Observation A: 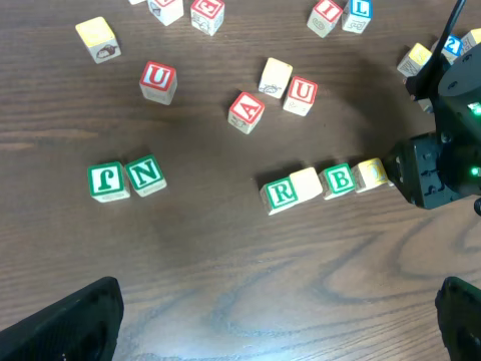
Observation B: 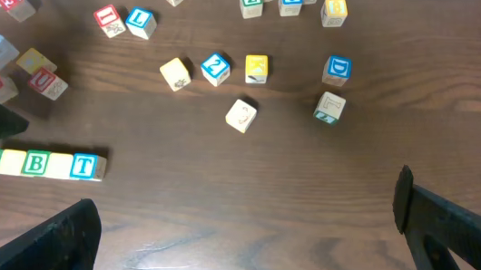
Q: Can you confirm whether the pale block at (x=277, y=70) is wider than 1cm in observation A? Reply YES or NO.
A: YES
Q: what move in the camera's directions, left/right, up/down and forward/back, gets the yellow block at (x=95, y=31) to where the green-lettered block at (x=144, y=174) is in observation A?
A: 6.4cm to the right / 15.1cm down / 2.6cm back
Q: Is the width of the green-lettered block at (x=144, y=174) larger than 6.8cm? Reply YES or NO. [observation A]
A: NO
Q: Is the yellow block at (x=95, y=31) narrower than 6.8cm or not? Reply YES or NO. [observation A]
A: YES
